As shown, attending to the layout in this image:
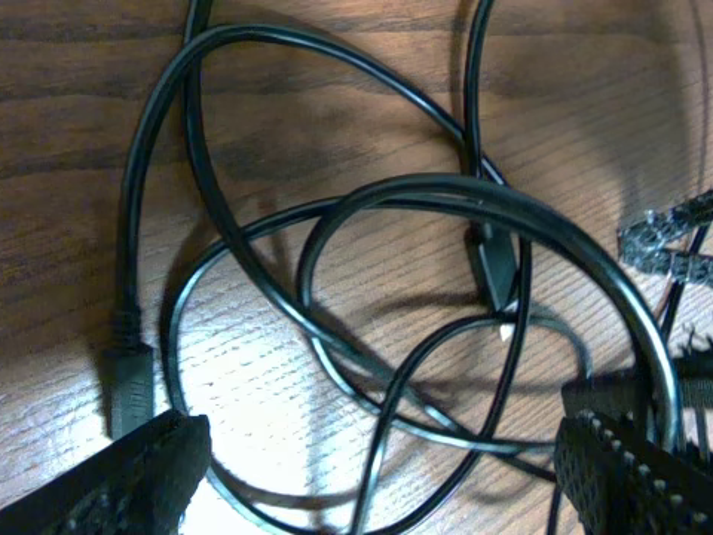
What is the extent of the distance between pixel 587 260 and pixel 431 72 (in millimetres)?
76

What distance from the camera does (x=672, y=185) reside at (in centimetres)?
21.5

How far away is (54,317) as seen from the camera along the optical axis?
0.11 metres

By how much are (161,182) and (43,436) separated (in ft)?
0.21

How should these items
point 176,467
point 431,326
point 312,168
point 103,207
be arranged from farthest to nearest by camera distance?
1. point 431,326
2. point 312,168
3. point 103,207
4. point 176,467

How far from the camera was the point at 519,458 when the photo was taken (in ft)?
0.63

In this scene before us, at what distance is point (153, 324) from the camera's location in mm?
122

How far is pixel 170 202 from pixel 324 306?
0.165 ft

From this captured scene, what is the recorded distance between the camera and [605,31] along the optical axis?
179 millimetres

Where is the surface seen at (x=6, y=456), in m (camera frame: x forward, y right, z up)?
(0.112, -0.078, -0.042)

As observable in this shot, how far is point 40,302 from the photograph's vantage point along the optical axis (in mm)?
110

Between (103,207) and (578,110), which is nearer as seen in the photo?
(103,207)

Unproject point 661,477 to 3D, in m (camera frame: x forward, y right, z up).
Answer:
(0.066, 0.044, -0.030)

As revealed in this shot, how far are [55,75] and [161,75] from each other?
21 mm

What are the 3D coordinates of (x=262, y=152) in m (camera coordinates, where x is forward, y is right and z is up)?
(0.127, -0.024, 0.030)

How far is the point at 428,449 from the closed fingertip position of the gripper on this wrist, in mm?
83

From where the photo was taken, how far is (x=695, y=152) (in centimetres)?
22.0

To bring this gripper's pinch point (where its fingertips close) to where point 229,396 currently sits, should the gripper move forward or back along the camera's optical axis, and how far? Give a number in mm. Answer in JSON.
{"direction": "forward", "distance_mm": 38}

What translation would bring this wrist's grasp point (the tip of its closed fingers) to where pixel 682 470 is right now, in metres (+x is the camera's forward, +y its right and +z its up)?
(-0.028, 0.042, 0.004)

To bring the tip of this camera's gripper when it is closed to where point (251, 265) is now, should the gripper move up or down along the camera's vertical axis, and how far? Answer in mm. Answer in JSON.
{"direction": "up", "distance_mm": 34}

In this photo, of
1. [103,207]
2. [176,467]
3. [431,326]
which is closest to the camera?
[176,467]

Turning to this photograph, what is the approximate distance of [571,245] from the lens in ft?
0.36

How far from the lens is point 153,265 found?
12.0 cm

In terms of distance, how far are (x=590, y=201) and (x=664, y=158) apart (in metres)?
0.05

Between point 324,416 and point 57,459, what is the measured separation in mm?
68

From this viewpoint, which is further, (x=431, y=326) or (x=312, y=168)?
(x=431, y=326)
